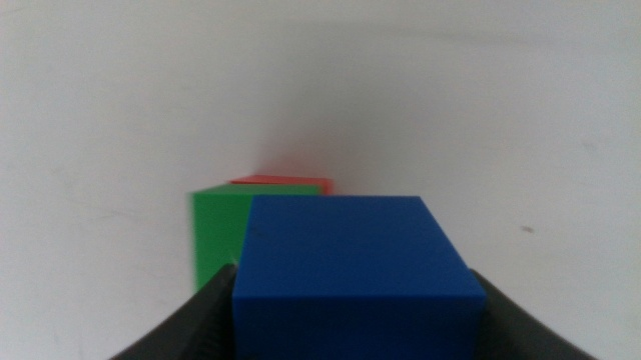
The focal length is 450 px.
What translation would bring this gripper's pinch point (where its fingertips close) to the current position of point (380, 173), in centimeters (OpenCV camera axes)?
(3.3, -3.7, 15.5)

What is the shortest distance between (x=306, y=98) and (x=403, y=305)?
199mm

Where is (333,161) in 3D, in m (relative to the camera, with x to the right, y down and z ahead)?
(0.012, -0.013, 0.275)

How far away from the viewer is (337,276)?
9.6cm

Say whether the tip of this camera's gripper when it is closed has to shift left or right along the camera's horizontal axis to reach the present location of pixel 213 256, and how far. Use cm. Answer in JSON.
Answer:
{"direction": "left", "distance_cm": 4.7}

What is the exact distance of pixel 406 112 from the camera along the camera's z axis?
0.271 meters

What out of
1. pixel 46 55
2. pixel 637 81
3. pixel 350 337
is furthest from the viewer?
pixel 46 55

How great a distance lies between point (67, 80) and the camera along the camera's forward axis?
0.283m

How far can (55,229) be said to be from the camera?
11.33 inches

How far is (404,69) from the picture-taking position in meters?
0.270

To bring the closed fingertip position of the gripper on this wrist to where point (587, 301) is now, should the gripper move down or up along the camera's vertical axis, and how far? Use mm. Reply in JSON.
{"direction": "down", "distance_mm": 38}

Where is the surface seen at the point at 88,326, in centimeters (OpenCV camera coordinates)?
(-14.3, 9.2, 29.0)

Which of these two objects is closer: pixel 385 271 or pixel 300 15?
pixel 385 271

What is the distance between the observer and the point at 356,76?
0.893 ft

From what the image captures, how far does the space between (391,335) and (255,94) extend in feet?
0.683

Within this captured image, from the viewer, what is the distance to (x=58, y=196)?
28.7cm

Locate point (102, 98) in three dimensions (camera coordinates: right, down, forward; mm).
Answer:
(-131, -52, 282)

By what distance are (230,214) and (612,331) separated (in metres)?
0.240

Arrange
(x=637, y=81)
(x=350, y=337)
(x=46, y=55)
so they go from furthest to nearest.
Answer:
(x=46, y=55) → (x=637, y=81) → (x=350, y=337)

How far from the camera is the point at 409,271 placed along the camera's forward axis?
102 mm

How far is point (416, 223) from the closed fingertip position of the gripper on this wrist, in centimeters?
3.3

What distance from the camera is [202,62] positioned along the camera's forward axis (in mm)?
278

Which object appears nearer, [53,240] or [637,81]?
[637,81]

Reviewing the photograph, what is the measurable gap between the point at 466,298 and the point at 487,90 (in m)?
0.199

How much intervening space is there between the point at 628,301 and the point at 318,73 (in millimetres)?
227
